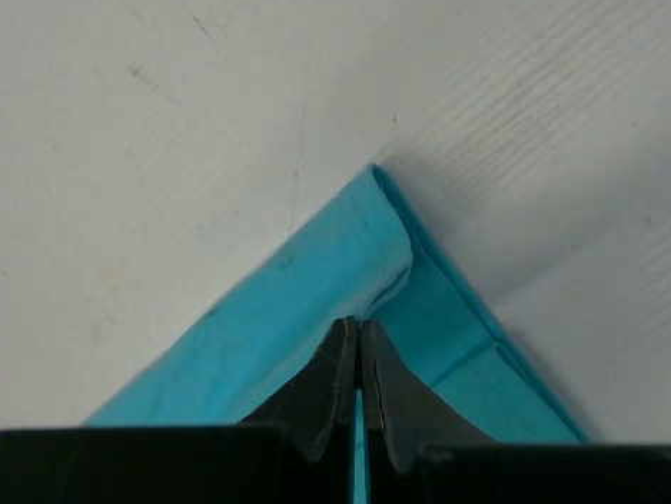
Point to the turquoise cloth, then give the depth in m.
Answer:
(311, 277), 0.238 m

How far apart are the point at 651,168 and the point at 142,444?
194 millimetres

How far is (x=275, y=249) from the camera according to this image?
0.252 meters

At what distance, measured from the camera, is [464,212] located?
213 mm

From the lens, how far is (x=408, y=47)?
0.211 meters

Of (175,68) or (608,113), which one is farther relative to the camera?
(175,68)

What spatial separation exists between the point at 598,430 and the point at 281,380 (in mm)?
132

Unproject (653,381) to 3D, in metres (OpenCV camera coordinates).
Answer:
(0.114, 0.047, 0.194)

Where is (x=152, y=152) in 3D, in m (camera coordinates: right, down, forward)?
(-0.087, -0.047, 0.272)

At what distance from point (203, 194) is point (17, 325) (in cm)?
16.3

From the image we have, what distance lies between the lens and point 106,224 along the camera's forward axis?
293 mm

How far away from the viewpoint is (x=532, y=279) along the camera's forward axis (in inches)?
8.13

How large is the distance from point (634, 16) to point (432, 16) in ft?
0.223

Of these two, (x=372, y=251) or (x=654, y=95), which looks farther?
(x=372, y=251)

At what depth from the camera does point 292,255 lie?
0.244 metres

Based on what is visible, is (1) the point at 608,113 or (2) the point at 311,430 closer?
(2) the point at 311,430

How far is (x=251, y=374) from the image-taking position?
0.260m

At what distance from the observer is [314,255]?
23.7 cm
